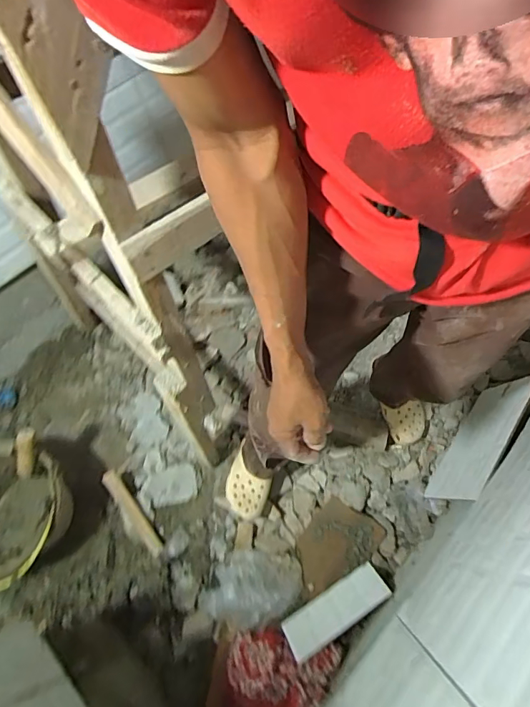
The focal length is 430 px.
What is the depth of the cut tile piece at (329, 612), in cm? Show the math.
Edge pixels: (288, 645), (382, 577)
Real size ≈ 27.1 cm
Size in the image = √((382 − 288)² + (645 − 577)²) = 116 px
Distance = focal length × real size / size in the image = 430 × 27.1 / 116 = 100.5 cm
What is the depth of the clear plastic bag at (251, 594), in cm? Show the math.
Edge pixels: (200, 596), (300, 596)
Real size ≈ 23.8 cm
Size in the image = 300 − 200 = 100 px
Distance = focal length × real size / size in the image = 430 × 23.8 / 100 = 102.3 cm
